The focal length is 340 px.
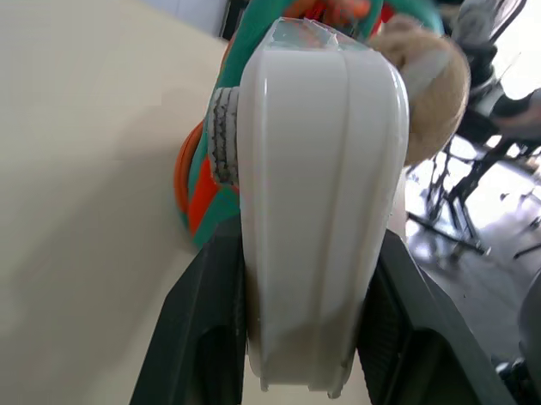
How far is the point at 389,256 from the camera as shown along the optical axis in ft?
0.215

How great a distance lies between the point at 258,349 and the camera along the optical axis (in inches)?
2.82

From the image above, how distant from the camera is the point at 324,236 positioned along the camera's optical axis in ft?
0.197

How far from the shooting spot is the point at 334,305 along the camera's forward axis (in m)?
0.065

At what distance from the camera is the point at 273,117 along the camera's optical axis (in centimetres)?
5.7

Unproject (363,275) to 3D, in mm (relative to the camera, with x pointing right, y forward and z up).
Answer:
(17, 62, -13)

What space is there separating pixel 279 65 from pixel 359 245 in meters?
0.035

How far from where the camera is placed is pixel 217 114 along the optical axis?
0.228ft

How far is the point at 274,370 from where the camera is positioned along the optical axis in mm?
74

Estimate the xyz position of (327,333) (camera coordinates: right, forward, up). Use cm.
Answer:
(1.1, 6.8, -2.6)

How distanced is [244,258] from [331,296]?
1.8 cm

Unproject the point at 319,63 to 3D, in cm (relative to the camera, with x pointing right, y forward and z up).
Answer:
(0.8, 5.9, 2.4)

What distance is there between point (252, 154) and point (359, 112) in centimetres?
2.0

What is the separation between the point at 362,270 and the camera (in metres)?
0.062

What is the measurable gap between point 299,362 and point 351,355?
11mm

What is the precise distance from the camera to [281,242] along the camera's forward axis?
0.199 feet

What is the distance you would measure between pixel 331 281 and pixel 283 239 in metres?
0.012
